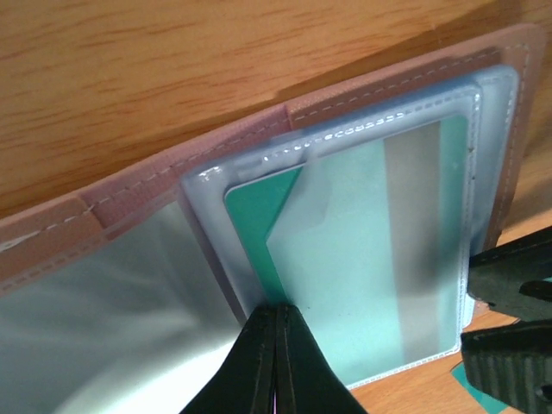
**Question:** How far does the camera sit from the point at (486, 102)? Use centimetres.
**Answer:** approx. 7.2cm

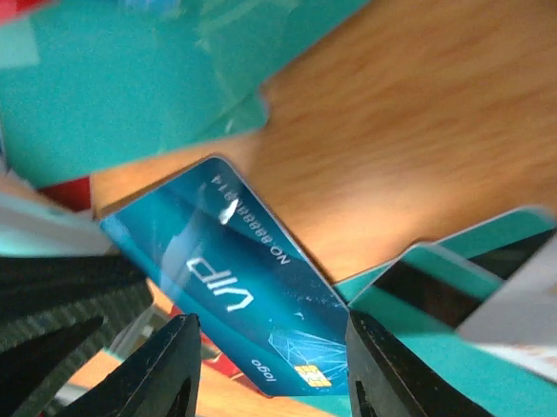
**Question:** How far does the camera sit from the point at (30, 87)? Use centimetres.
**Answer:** approx. 7.8cm

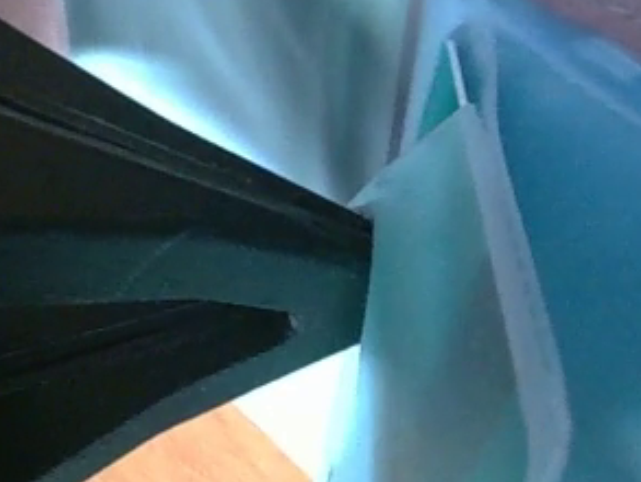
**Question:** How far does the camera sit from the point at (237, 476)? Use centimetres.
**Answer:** approx. 19.3cm

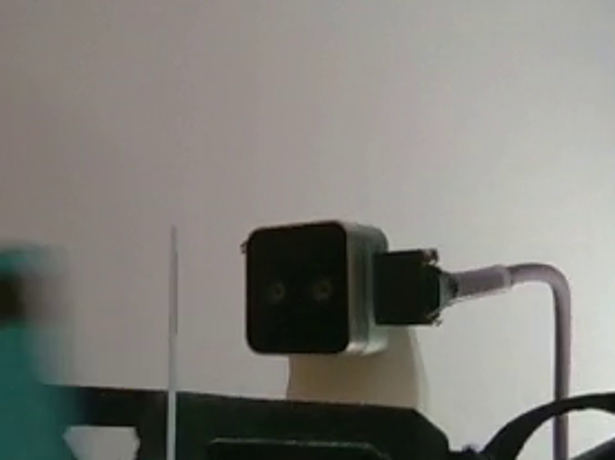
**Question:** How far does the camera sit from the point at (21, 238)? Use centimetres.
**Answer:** approx. 63.8cm

